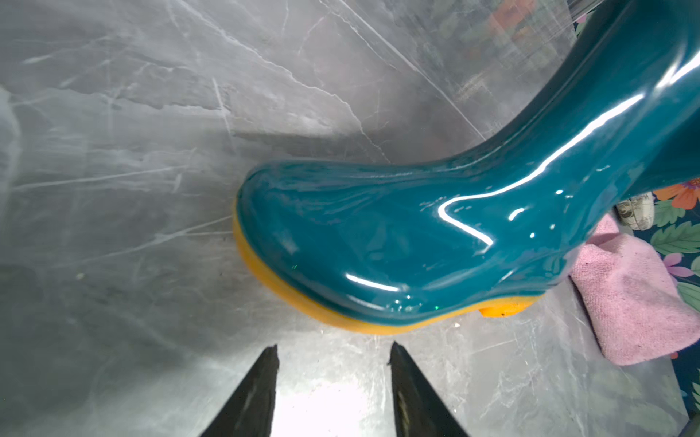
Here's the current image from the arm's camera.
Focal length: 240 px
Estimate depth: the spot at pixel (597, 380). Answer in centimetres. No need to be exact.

29

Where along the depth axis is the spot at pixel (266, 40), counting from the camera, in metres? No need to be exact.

0.18

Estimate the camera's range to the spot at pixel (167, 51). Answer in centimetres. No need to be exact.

15

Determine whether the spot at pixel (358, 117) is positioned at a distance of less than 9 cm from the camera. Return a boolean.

false

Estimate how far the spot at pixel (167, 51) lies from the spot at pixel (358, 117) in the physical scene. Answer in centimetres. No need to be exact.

14

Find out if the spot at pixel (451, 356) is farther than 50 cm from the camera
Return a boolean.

false

